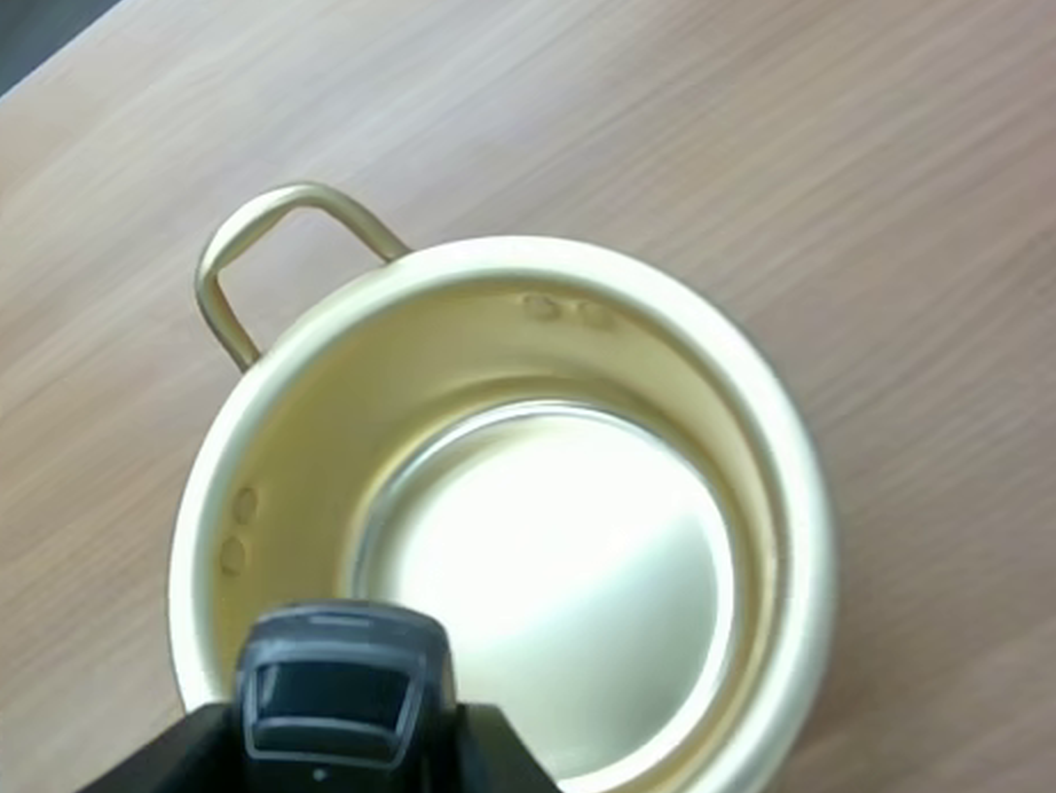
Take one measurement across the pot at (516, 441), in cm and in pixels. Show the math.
Actual span ≈ 16.6 cm
Opposite edges: (189, 479), (829, 619)
Span in pixels = √((829 - 189)² + (619 - 479)²) = 655 px
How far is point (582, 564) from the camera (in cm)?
26.6
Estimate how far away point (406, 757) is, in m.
0.102
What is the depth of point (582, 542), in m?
0.268
